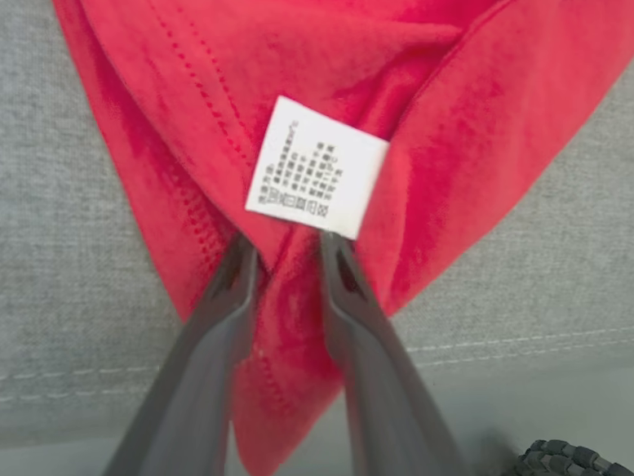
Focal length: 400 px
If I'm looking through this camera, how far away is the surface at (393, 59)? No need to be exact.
around 10 cm
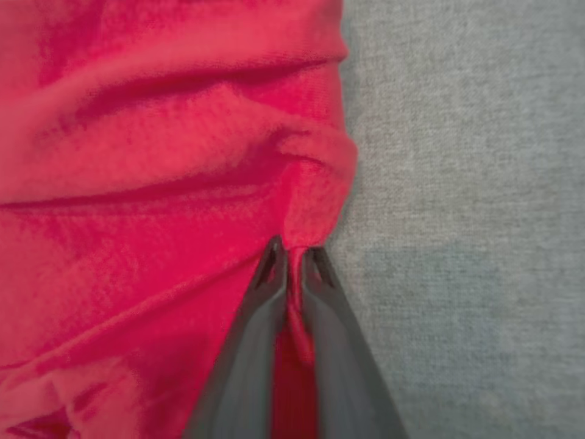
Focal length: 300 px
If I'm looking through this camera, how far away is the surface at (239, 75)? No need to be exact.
around 11 cm
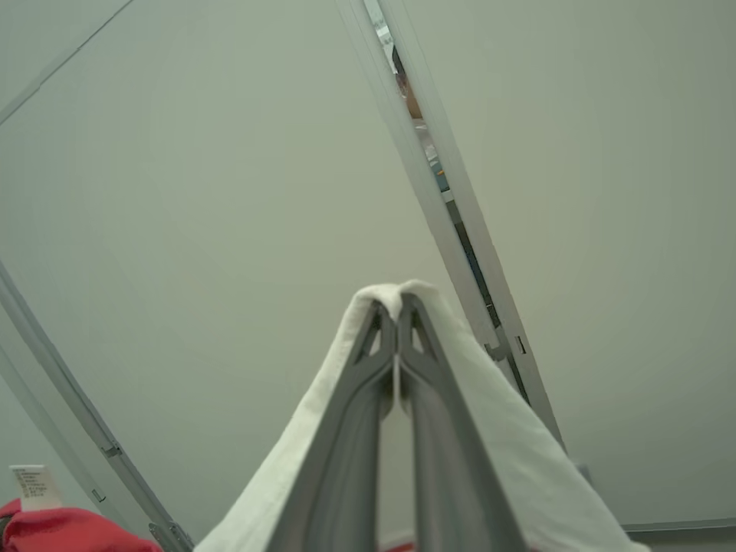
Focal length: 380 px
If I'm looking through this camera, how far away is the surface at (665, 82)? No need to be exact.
around 46 cm
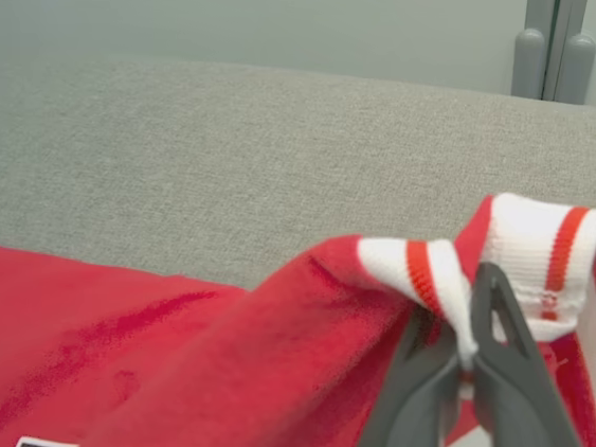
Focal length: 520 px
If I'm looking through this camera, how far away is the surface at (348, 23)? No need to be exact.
around 76 cm
